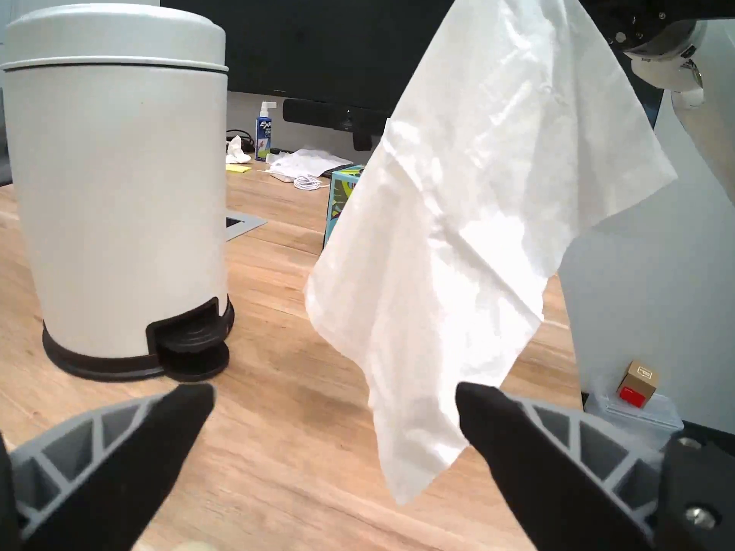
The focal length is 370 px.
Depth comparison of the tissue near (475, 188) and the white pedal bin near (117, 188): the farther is the white pedal bin.
